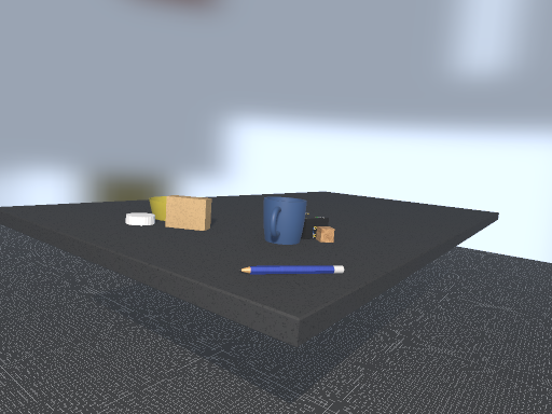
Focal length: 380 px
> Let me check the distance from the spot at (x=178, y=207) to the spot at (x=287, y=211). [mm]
224 mm
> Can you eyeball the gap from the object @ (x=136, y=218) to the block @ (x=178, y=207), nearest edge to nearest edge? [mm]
31 mm
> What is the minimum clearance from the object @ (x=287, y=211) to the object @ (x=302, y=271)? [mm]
133 mm
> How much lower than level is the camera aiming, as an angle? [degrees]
7 deg
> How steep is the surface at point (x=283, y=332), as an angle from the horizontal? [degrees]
90 deg
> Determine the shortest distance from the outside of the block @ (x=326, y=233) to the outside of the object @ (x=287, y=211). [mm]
35 mm
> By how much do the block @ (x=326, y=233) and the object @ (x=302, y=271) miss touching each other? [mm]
188 mm
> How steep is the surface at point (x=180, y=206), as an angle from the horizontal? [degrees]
90 deg
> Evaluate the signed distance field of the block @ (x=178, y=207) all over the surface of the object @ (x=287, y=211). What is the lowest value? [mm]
115 mm
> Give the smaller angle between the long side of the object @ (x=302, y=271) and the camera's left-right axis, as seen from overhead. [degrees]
15 deg
